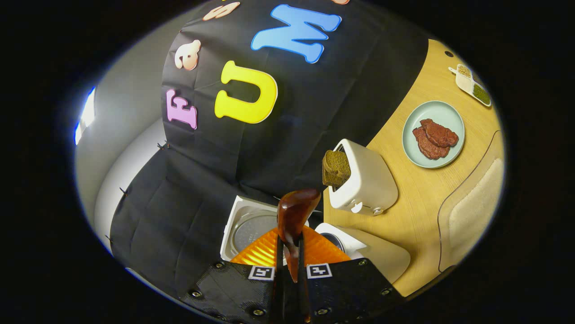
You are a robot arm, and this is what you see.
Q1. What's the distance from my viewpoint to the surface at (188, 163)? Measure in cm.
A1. 113.8 cm

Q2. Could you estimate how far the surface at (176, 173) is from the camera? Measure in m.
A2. 1.057 m

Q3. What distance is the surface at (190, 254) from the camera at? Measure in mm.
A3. 645 mm

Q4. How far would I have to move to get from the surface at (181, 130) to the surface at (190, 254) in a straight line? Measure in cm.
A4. 104.3 cm

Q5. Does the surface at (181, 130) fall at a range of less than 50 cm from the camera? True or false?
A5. false

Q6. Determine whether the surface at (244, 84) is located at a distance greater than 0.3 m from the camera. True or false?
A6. true

